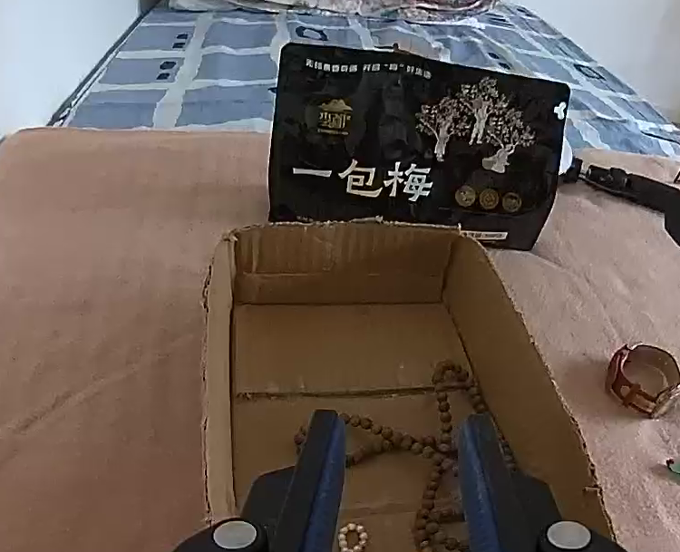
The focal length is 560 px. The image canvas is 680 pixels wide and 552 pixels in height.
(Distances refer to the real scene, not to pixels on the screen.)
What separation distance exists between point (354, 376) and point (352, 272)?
76 millimetres

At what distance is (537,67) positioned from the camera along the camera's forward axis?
98.3 centimetres

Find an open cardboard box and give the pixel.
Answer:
(221, 405)

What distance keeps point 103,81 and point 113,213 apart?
38.9 centimetres

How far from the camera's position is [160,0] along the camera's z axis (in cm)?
112.3

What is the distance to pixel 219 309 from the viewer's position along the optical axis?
0.32 m

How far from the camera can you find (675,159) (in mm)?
686

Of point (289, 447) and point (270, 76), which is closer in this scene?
point (289, 447)

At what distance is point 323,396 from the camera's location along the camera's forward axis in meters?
0.33

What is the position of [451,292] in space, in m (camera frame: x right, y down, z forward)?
(0.078, 0.011, 0.392)

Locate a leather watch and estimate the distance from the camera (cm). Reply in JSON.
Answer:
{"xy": [644, 377], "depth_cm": 36.3}

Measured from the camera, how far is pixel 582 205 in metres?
0.56

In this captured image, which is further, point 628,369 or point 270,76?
point 270,76

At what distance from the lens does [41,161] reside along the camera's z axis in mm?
488

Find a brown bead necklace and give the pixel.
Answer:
(442, 469)

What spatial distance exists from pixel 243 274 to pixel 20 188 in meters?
0.26

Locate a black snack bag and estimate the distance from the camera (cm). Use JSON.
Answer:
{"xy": [413, 160], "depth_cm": 43.8}

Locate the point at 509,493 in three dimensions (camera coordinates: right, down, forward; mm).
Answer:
(29, 38, 90)

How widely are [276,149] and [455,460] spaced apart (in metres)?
0.26

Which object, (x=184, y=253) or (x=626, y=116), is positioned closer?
(x=184, y=253)

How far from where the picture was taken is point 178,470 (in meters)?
0.28
